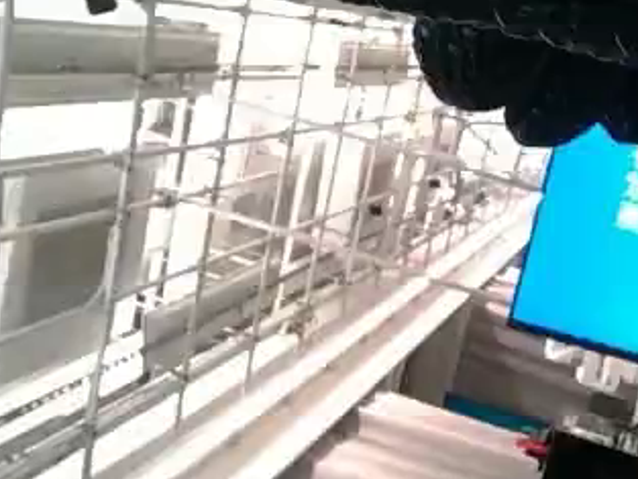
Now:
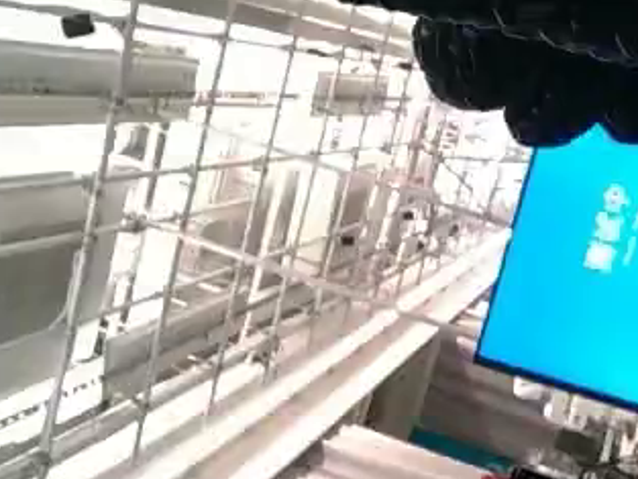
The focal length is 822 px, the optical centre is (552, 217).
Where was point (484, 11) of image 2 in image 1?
on the gripper
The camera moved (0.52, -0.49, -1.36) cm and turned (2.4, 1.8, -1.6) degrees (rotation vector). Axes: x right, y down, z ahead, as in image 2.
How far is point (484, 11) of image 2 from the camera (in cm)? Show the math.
In image 1: it moves with the camera, so can't triangulate
Depth ~ 7.3 cm
